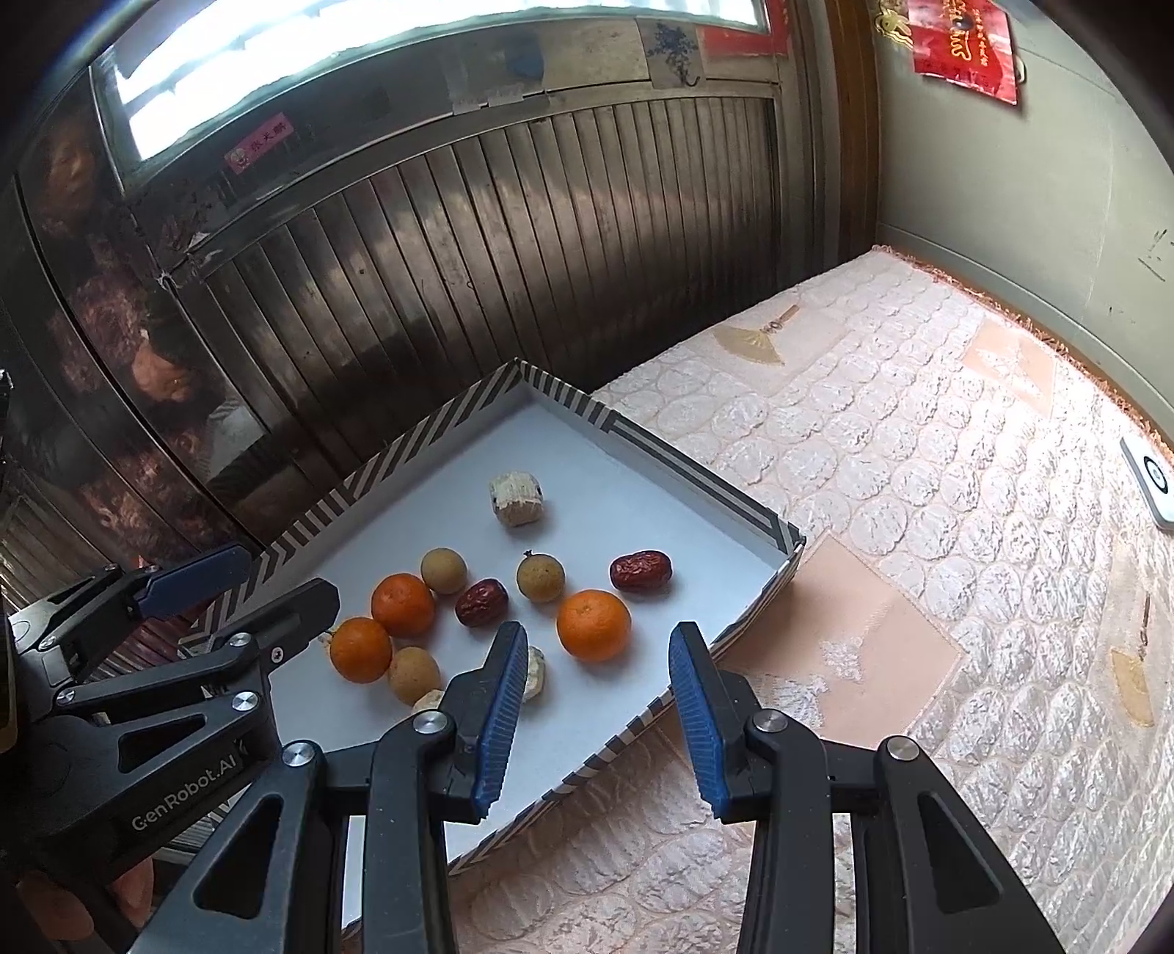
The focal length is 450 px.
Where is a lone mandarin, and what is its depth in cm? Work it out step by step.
Pixel: (594, 624)
Edges: (582, 590), (606, 662)
Span in the image = sqrt((606 - 582)^2 + (662 - 590)^2) = 76 px
Physical span: about 3.3 cm
Depth = focal length * physical span / span in the image = 450 * 3.3 / 76 = 19.5 cm
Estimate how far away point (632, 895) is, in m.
0.14
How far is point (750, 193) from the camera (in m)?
0.42
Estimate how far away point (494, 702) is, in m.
0.08
